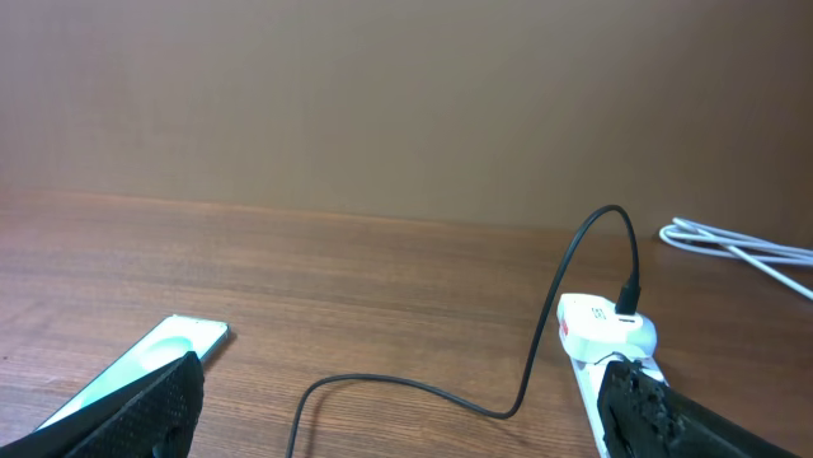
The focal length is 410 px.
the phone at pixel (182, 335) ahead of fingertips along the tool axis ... 8.9 inches
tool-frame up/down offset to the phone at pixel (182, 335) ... down: 6.8 inches
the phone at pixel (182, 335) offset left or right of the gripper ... left: 7.9 inches
